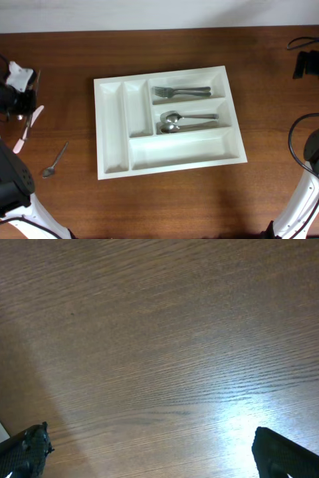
Prompt: Not the pixel distance, the real one: how far is the spot at (311, 439) from the spot at (104, 349)?
Response: ~289 millimetres

Prompt: quick check: the spot at (47, 415) or the spot at (268, 465) closer to cam?
Response: Should be the spot at (268, 465).

Prompt: Give the depth of the spot at (311, 439) relative to the camera.
Response: Depth: 289 millimetres.

Prompt: From where this photo was taken, how far away is the spot at (50, 432)?
Response: The depth is 278 millimetres.

Prompt: How far off is the spot at (296, 273) from whoever took this picture?
Response: Around 227 millimetres.

Prompt: Tell me how far into the scene the spot at (104, 349) sits, measured from the camera.
Response: Approximately 246 millimetres.

Prompt: Can you tell how far the spot at (295, 363) is from the camera?
Response: Estimated at 257 millimetres.

